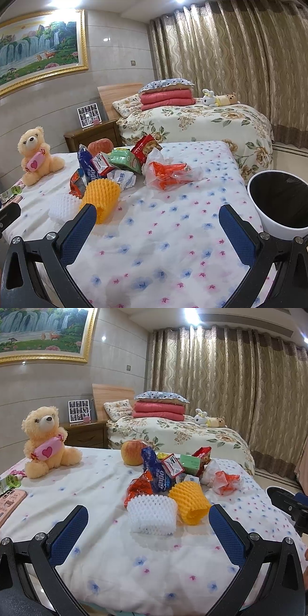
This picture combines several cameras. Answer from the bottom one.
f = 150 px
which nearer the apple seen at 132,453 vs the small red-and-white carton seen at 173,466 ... the small red-and-white carton
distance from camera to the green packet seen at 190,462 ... 33 cm
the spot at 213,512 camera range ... 10 cm
